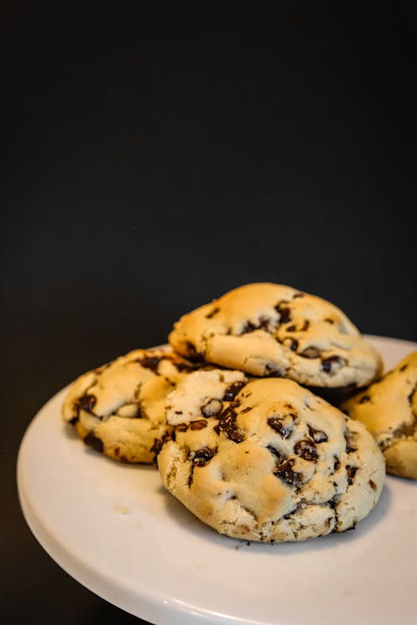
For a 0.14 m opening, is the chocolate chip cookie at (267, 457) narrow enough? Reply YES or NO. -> YES.
